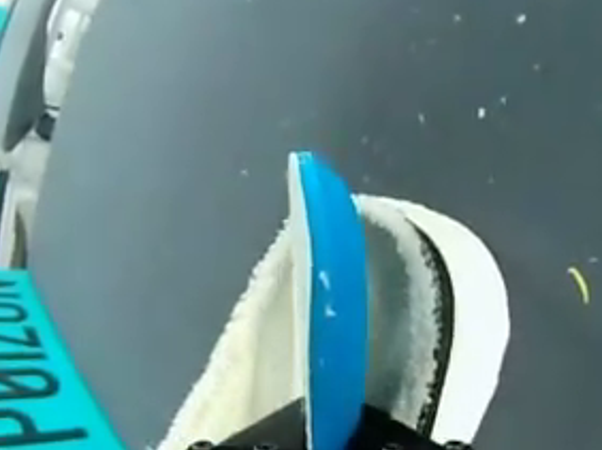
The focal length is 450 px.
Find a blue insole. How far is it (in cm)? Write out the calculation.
Location: (329, 329)
Edges: (305, 354), (369, 350)
Span in pixels = √((369 − 305)² + (354 − 350)²) = 64 px
Real span ≈ 1.4 cm
Distance = focal length × real span ÷ span in pixels = 450 × 1.4 ÷ 64 = 9.8 cm
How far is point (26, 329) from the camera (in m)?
0.402
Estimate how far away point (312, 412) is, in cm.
9.1
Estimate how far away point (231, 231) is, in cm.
24.3
